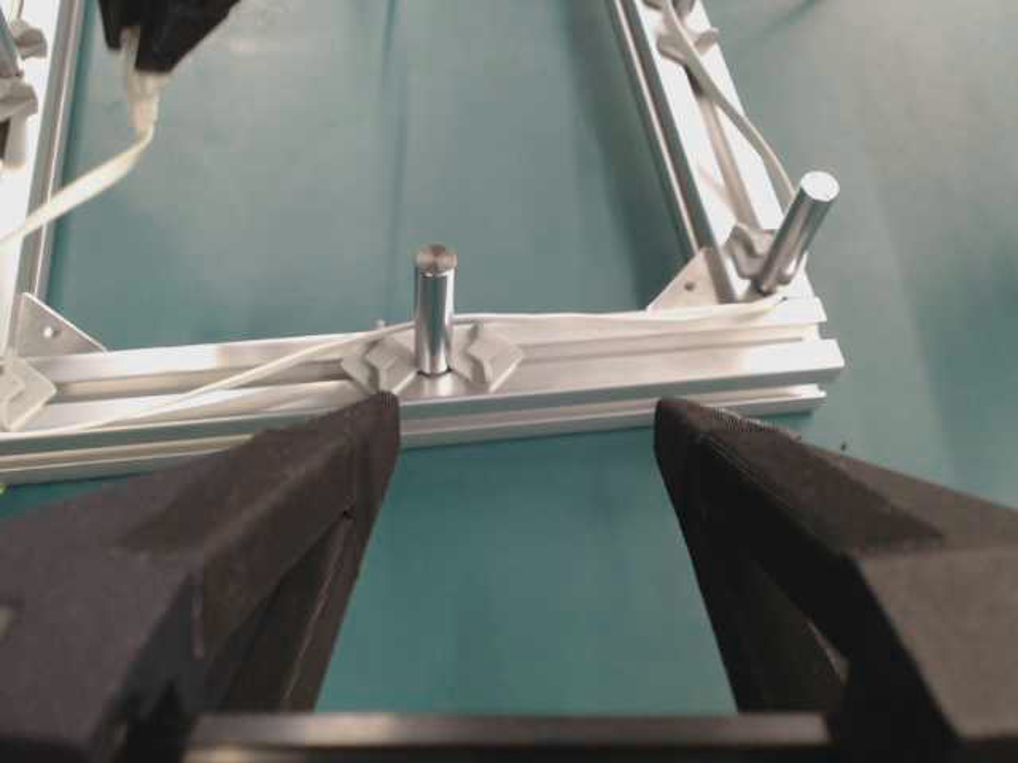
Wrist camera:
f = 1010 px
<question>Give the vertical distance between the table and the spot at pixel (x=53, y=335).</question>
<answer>0.9 inches.</answer>
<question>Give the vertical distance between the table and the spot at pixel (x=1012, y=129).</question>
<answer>0.0 inches.</answer>
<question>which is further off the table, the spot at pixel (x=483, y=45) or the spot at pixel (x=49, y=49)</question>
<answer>The spot at pixel (x=49, y=49).</answer>
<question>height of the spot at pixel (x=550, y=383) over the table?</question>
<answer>1.1 inches.</answer>
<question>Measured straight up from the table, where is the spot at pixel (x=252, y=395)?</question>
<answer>1.0 inches.</answer>
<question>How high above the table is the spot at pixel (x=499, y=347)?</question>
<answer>1.3 inches.</answer>
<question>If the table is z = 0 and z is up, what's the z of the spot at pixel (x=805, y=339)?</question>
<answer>1.0 inches.</answer>
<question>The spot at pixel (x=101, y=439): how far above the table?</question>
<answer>0.9 inches.</answer>
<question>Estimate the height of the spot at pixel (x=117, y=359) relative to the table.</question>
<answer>1.2 inches.</answer>
